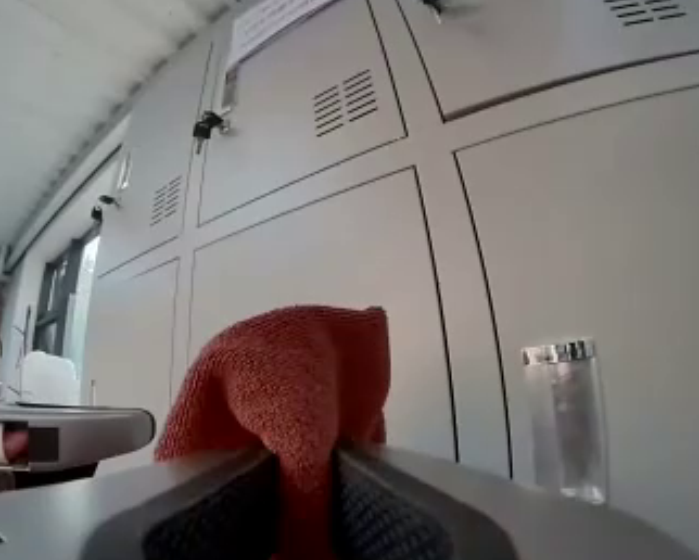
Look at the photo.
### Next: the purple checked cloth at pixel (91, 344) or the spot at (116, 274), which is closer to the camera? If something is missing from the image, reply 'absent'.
absent

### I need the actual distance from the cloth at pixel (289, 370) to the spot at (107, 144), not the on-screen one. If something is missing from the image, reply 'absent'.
2368 mm

